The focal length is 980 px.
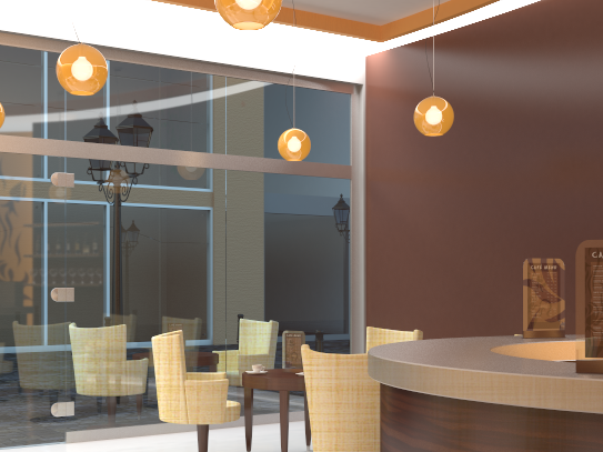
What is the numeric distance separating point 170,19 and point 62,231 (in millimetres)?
2229

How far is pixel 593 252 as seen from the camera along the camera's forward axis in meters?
3.08

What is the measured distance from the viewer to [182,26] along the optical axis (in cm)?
926

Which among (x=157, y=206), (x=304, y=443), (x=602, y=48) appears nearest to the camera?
(x=602, y=48)

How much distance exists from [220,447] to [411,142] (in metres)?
3.62

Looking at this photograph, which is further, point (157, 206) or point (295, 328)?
point (295, 328)

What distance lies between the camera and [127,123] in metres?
8.97

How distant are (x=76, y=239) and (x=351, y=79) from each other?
3491mm

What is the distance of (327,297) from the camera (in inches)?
401

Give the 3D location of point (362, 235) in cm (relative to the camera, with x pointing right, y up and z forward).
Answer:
(64, -11, 1042)

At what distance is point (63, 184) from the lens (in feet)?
28.1

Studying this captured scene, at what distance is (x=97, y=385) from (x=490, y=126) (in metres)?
4.23

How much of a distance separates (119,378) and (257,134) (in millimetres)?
2757

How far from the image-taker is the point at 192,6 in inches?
348

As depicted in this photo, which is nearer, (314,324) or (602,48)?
(602,48)

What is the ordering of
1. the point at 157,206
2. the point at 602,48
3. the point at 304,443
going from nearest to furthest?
the point at 602,48, the point at 304,443, the point at 157,206

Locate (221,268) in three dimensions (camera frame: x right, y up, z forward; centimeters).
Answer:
(-77, -41, 948)

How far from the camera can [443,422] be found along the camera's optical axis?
11.0 ft

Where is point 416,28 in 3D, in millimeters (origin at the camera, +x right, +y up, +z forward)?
(1111, 1899, 9643)

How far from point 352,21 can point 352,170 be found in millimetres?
1546

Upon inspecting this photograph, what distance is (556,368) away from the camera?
3.24 meters

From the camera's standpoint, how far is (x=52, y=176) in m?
8.52

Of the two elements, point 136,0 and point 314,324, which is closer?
point 136,0
